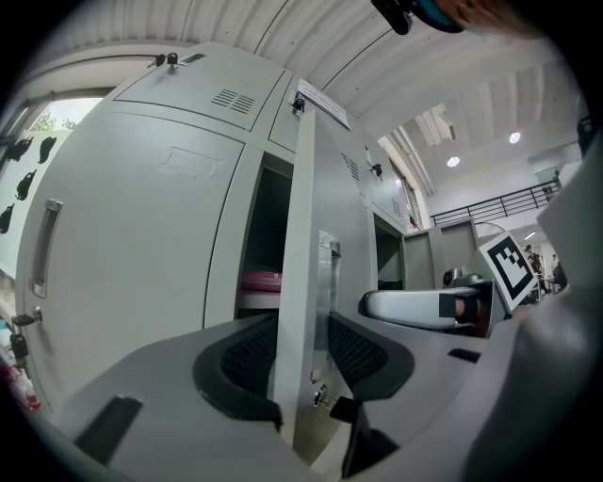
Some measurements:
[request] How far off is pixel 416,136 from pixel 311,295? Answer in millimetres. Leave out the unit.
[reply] 5811
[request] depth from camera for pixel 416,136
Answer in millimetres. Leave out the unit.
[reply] 3125
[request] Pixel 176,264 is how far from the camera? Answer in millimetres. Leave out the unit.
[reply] 107
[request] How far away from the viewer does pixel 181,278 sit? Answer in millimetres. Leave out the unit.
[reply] 107
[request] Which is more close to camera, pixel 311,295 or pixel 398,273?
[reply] pixel 311,295
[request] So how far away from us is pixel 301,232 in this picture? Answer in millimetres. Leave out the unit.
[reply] 93
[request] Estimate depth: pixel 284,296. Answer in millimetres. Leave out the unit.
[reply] 85
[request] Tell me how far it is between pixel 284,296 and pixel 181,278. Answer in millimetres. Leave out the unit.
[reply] 102
